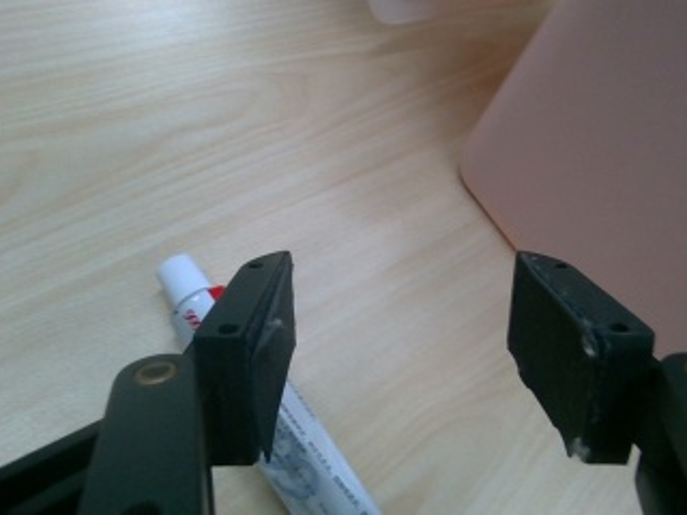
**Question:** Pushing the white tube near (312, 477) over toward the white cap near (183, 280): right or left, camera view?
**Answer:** Left.

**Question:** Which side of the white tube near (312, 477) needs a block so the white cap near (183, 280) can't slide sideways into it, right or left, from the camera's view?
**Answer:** Left.

